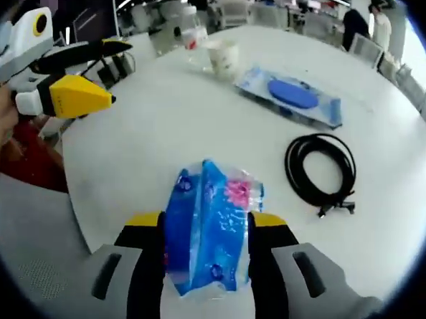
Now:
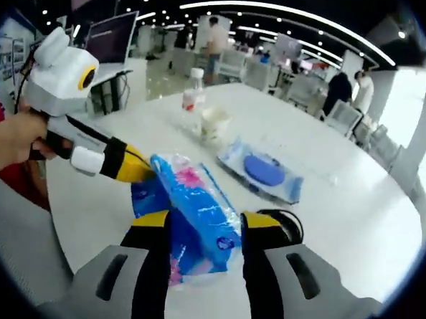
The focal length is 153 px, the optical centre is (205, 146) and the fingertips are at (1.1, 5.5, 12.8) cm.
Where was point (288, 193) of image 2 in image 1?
[328, 116]
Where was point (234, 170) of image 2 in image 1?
[257, 95]
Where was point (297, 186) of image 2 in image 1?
[335, 109]
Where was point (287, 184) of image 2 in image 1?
[323, 107]
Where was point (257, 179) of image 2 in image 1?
[288, 102]
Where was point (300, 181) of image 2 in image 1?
[338, 102]
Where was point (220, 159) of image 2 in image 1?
[239, 86]
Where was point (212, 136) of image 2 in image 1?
[224, 65]
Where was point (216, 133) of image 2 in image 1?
[228, 61]
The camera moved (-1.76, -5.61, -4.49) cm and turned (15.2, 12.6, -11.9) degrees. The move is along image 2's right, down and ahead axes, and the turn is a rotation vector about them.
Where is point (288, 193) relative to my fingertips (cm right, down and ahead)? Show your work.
In image 1: (328, 116)
Lens distortion: too large to triangulate
Depth by eye ≈ 28.0 cm
Right of the camera ≈ 17.9 cm
Down from the camera ≈ 10.1 cm
Offset = (right, down, depth) − fingertips = (17.9, 10.1, 28.0) − (1.1, 5.5, 12.8) = (16.8, 4.6, 15.2) cm
Would the fingertips close on that exact spot? no
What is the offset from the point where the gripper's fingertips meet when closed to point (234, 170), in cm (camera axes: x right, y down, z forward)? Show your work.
In image 1: (257, 95)
Lens distortion: too large to triangulate
Depth by eye ≈ 31.6 cm
Right of the camera ≈ 6.2 cm
Down from the camera ≈ 5.1 cm
Offset = (right, down, depth) − fingertips = (6.2, 5.1, 31.6) − (1.1, 5.5, 12.8) = (5.1, -0.4, 18.8) cm
Would the fingertips close on that exact spot? no
